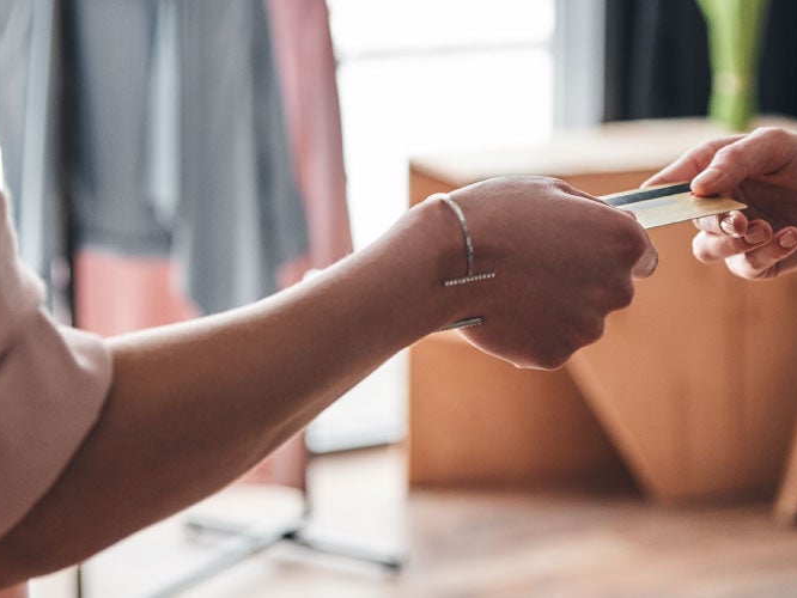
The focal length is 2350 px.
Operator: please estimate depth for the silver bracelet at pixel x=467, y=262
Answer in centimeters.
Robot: around 95.3 cm
